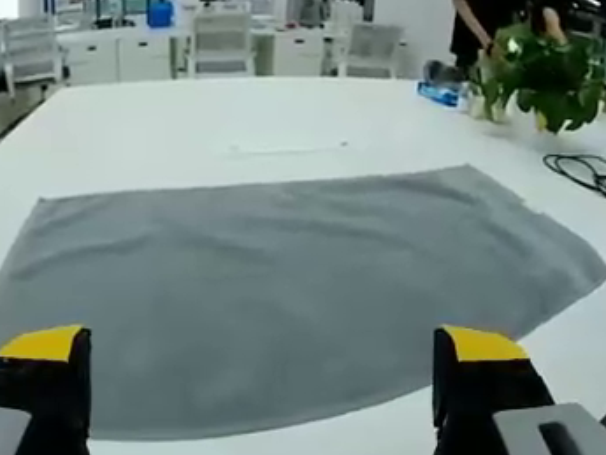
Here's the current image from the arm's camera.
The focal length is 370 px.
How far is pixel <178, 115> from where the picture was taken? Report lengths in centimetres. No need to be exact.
76 cm
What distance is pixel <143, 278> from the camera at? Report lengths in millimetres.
340 mm
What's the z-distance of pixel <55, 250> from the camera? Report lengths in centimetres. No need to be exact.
35 cm
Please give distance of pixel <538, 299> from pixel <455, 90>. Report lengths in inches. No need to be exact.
32 in
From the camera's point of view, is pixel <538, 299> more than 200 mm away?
Yep
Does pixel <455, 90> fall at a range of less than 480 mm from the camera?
Nope
